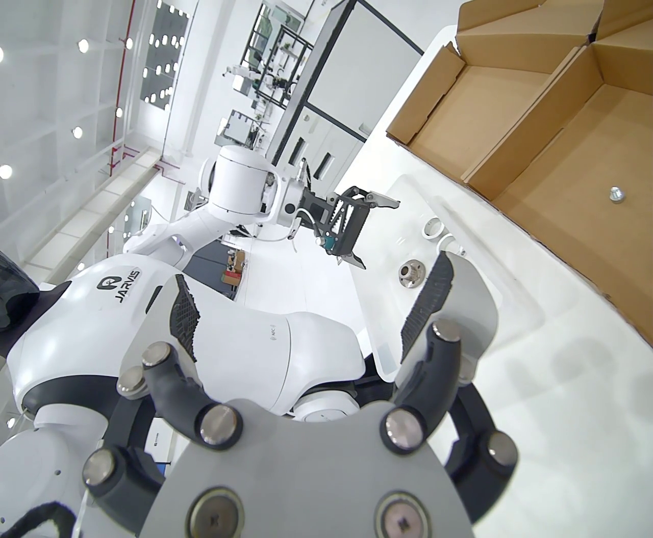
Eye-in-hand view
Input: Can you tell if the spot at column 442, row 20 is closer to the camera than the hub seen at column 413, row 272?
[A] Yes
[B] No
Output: [B]
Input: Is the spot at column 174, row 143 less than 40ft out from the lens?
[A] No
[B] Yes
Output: [B]
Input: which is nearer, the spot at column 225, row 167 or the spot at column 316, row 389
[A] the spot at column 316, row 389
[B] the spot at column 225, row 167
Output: [B]
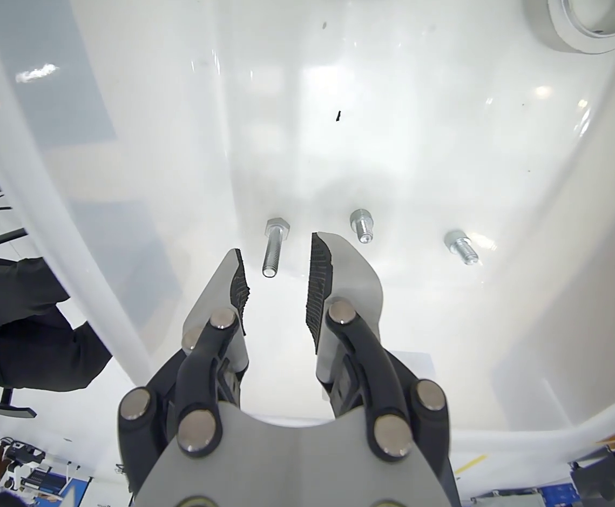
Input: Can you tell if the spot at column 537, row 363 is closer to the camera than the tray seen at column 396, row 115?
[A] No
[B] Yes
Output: [A]
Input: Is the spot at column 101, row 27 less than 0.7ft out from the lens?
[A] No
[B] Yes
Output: [B]
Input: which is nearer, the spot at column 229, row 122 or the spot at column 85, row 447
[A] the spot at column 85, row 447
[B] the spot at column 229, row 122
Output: [B]
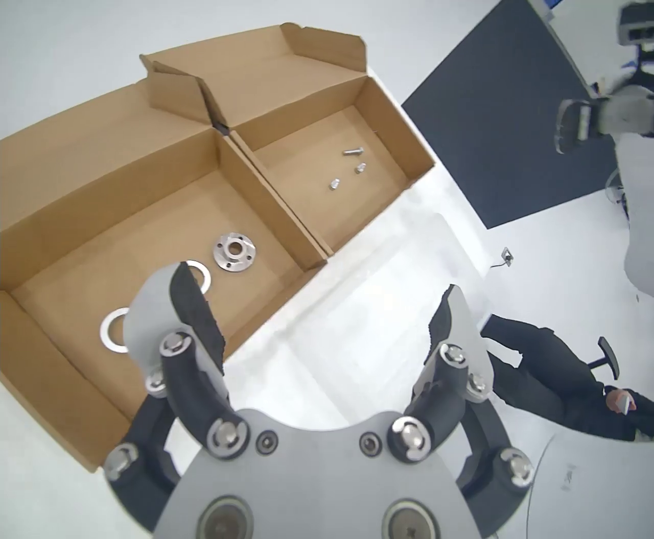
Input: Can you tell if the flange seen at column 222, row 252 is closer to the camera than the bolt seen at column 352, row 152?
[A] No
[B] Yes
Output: [B]
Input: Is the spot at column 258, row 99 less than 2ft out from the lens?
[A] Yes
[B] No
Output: [A]
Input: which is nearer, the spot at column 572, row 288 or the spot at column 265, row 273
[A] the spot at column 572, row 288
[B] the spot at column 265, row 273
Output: [B]
